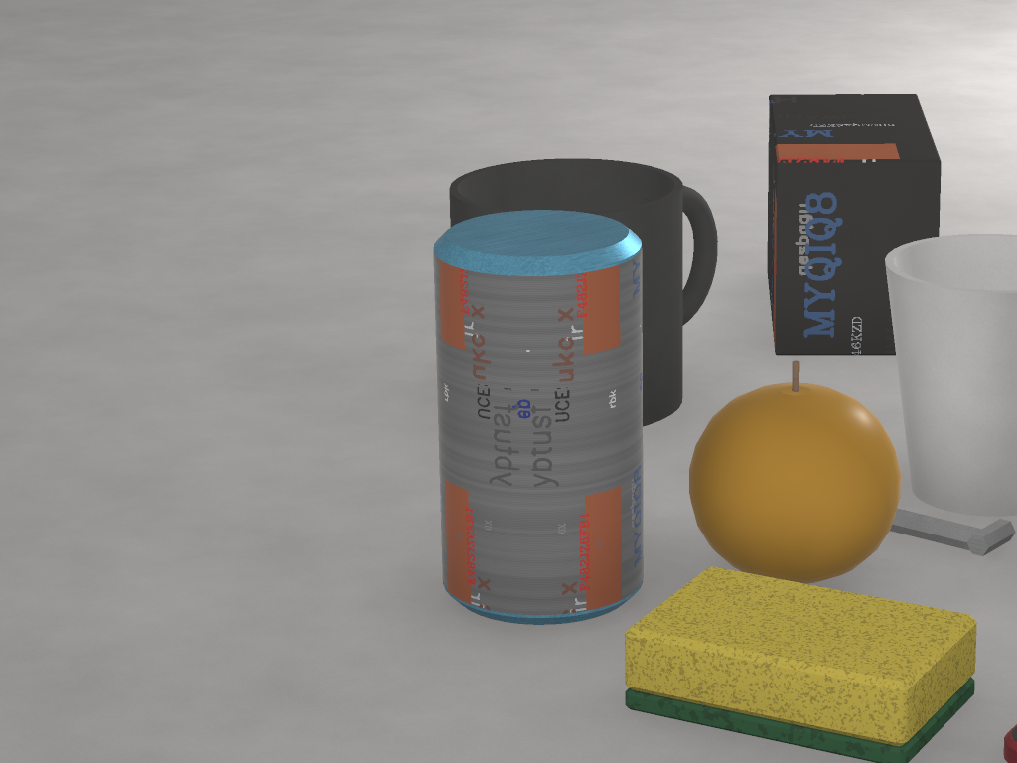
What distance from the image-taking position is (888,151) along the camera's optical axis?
1.145m

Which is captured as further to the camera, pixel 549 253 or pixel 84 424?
pixel 84 424

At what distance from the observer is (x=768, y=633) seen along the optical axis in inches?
32.15

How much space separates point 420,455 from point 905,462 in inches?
7.12

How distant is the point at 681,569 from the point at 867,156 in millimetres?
270

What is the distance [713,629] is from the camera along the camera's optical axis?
32.29 inches

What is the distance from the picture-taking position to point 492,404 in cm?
86.9

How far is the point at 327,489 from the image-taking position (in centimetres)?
101.6

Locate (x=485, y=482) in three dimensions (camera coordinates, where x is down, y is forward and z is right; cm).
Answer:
(3.2, 87.9, -0.7)

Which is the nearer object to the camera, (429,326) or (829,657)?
(829,657)

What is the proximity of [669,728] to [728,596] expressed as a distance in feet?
0.162

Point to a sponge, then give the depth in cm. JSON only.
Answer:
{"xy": [801, 665], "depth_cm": 79.6}

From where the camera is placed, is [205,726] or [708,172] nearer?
[205,726]

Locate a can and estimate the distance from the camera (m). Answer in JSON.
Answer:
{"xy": [540, 414], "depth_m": 0.866}

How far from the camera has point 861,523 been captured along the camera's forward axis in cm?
89.4

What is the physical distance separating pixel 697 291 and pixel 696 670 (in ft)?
1.148

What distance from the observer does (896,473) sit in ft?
2.977

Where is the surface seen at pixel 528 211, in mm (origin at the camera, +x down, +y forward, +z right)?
(-56, 909, 7)

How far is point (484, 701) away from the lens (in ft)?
2.747
